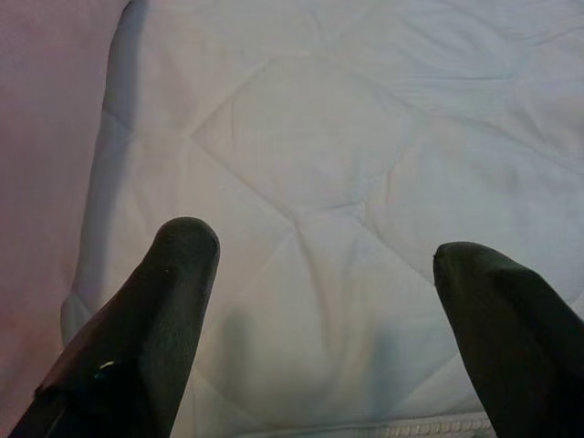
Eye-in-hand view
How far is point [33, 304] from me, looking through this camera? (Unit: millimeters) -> 145 mm.
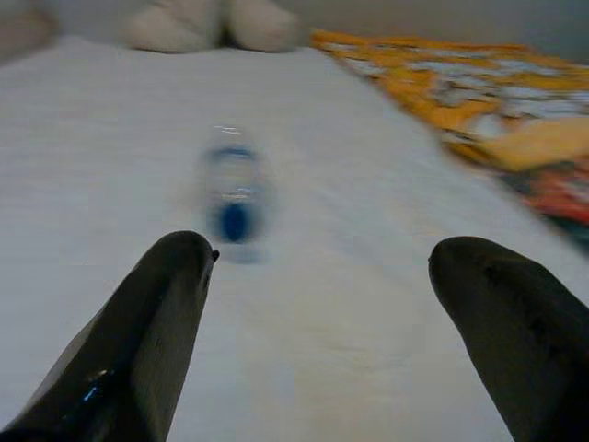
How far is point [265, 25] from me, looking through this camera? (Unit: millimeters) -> 957 mm.
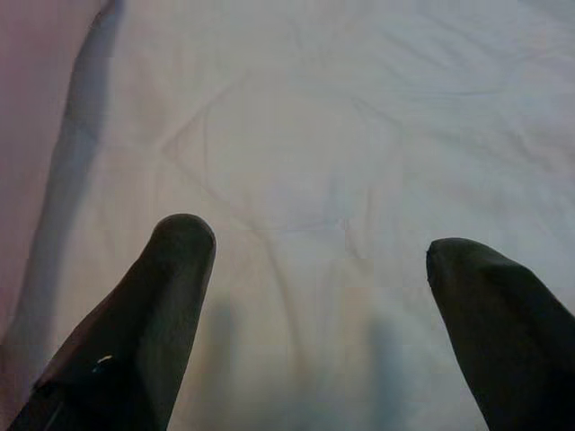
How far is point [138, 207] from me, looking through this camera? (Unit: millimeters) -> 193 mm.
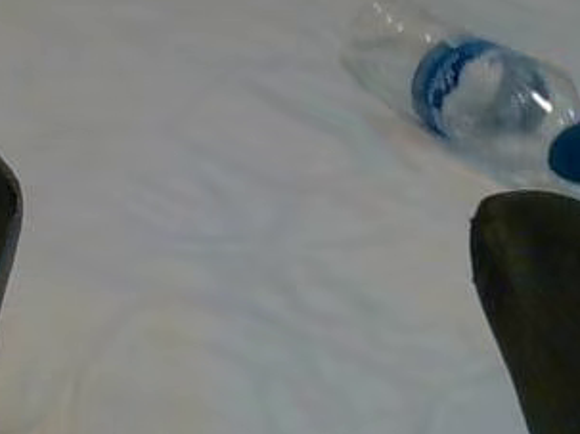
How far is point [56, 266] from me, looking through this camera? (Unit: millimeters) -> 341 mm.
